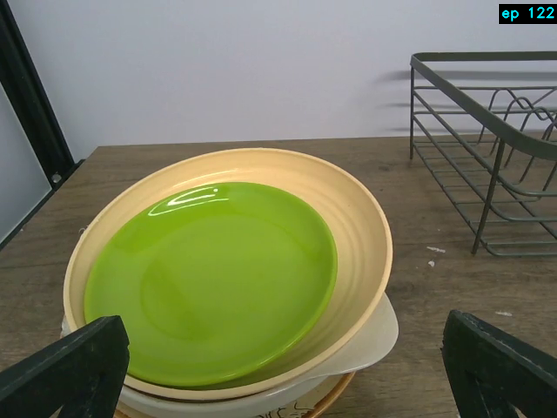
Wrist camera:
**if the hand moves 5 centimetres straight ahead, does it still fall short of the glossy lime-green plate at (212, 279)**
yep

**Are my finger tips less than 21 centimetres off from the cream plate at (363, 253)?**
yep

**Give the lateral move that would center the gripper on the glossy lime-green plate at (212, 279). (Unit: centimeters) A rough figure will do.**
left: 4 centimetres

